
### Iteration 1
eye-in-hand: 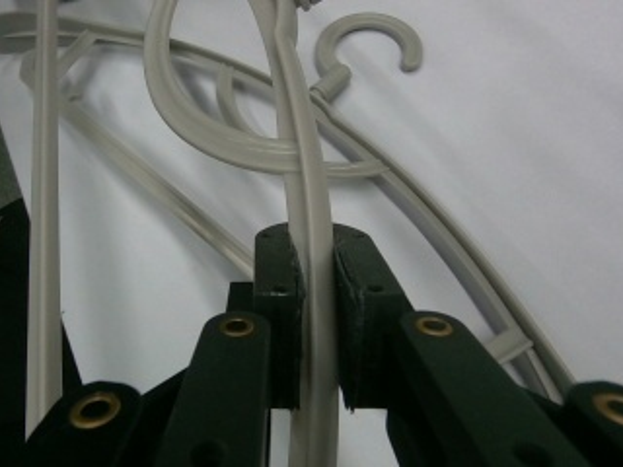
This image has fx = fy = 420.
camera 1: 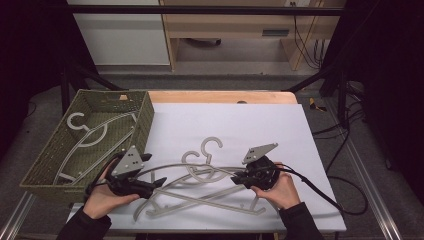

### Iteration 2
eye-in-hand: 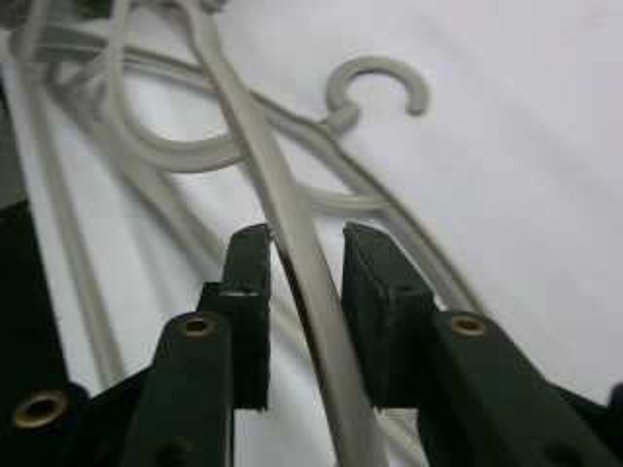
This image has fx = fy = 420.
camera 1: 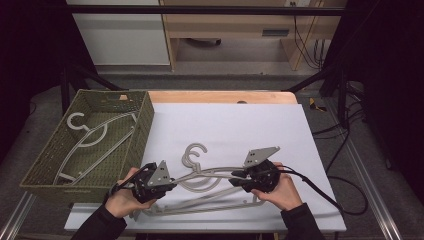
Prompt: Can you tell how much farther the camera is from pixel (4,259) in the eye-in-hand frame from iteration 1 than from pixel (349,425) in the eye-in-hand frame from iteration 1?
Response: about 16.8 cm

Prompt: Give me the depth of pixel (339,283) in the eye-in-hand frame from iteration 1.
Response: about 8.7 cm

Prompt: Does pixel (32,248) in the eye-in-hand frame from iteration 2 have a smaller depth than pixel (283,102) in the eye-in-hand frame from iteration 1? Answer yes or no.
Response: no

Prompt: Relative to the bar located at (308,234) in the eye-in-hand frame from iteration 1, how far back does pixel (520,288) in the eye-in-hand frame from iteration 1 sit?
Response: about 11.0 cm

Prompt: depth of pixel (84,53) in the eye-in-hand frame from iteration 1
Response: about 27.9 cm

